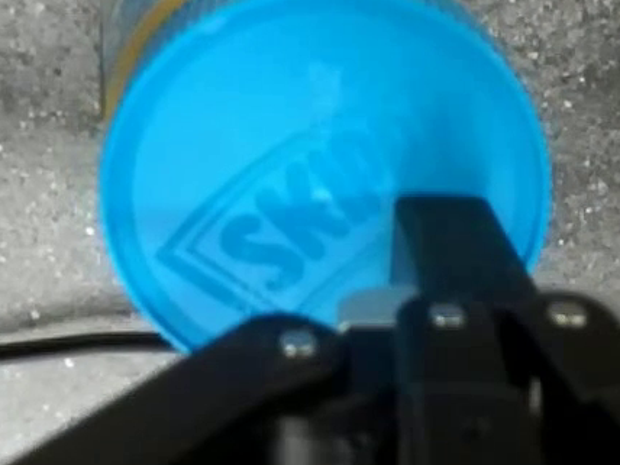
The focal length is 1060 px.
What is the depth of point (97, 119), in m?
0.296
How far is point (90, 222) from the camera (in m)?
0.310
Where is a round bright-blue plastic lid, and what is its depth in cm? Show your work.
Position in the image: (326, 102)
Opposite edges: (101, 208), (529, 98)
Size in pixels = √((529 − 101)² + (208 − 98)²) = 442 px
Real size ≈ 6.9 cm
Depth = focal length × real size ÷ size in pixels = 1060 × 6.9 ÷ 442 = 16.5 cm
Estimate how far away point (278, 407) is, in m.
0.112
